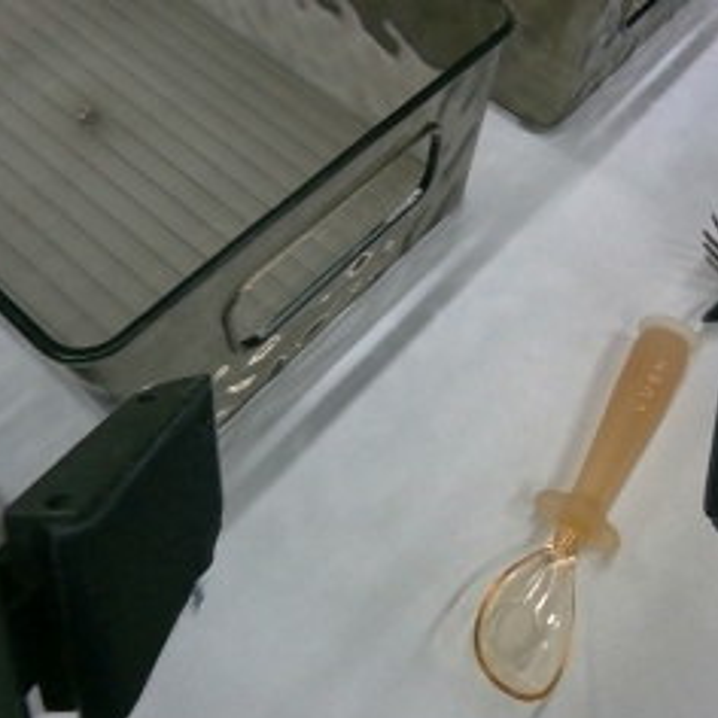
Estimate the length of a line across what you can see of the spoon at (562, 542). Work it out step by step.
True size ~ 12.8 cm
Edges: (499, 689), (659, 318)
Apparent size = sqrt((659 - 499)**2 + (689 - 318)**2) = 404 px
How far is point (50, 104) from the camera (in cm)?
25.3
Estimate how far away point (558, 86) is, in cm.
25.2
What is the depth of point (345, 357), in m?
0.219
